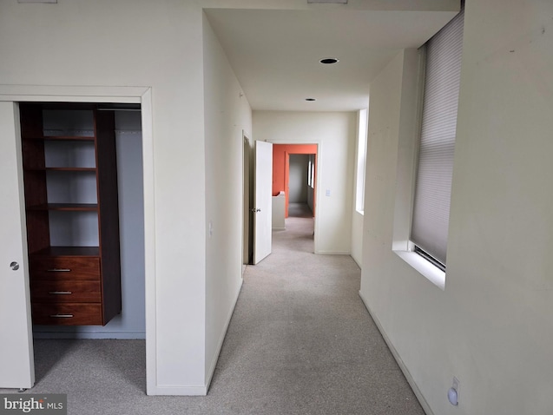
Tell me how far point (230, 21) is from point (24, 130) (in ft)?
5.58

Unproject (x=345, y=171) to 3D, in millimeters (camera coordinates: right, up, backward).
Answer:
(1194, 626, -6081)

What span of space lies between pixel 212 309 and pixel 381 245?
1693 mm

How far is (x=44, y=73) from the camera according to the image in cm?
212

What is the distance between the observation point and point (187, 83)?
7.00 ft

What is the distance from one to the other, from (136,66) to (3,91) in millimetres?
826

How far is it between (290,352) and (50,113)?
2745mm

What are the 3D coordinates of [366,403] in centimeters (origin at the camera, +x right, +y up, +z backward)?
(59, -128, -228)

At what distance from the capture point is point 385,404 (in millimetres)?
2278

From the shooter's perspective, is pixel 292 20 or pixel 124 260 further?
pixel 124 260

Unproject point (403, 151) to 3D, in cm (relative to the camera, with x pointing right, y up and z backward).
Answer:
(104, 46, -288)

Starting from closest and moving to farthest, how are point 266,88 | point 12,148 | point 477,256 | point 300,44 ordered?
point 477,256 → point 12,148 → point 300,44 → point 266,88

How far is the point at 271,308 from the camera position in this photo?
3824 millimetres

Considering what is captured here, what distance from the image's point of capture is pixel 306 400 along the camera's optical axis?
2302mm

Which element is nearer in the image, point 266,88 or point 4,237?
point 4,237

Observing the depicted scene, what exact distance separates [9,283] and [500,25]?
3.11 meters

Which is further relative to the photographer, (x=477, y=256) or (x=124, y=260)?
(x=124, y=260)

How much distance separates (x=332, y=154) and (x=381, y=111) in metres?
2.62

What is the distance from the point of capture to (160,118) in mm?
2149

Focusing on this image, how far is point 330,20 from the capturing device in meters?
2.22

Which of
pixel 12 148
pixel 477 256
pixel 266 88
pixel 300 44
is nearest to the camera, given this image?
pixel 477 256

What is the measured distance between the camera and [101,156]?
2.62m

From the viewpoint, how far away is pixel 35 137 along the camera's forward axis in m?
2.56
